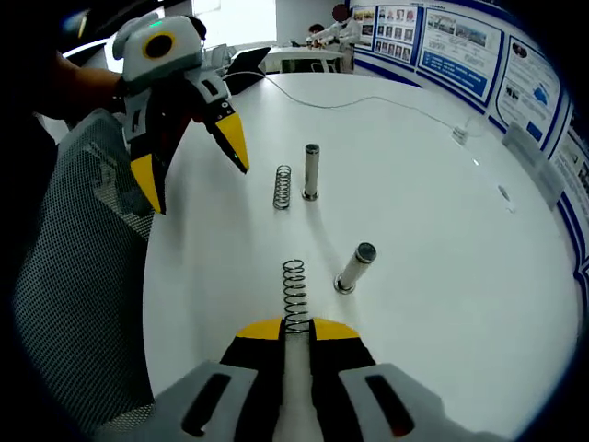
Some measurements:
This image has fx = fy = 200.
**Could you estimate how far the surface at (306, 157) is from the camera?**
Estimated at 0.151 meters.

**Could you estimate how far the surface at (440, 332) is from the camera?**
Estimated at 0.115 meters.

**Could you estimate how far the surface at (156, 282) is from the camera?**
Estimated at 0.140 meters.

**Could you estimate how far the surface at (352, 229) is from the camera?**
Estimated at 0.173 meters.

